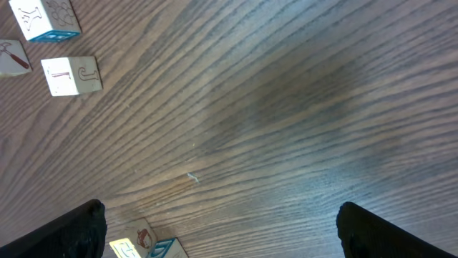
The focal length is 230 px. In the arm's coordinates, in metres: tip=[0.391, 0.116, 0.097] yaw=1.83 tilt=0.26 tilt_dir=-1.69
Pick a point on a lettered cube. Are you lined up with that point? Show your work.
Lettered cube: pixel (45, 16)
Spot straight below the gripper: (258, 130)
Error right in the image ≈ -0.165 m
Error up in the image ≈ 0.087 m
Image right, in the arm's axes = (cos(yaw), sin(yaw)) = (cos(1.83), sin(1.83)) = (-0.256, 0.967)
Image up, in the arm's axes = (-sin(yaw), cos(yaw)) = (-0.967, -0.256)
Move = error right × image right + error up × image up = -0.165 × (-0.256, 0.967) + 0.087 × (-0.967, -0.256) = (-0.042, -0.182) m
New position = tip + move = (0.391, 0.116) + (-0.042, -0.182) = (0.349, -0.066) m
Length of the move = √((-0.042)² + (-0.182)²) = 0.187 m
Lined up (within 0.02 m)? 0.187 ≥ 0.02, so no
